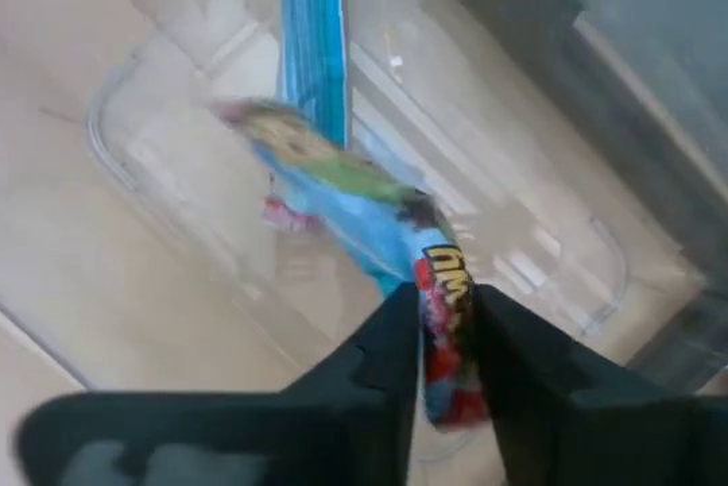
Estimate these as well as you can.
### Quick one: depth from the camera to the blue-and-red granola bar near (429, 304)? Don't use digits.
Four inches.

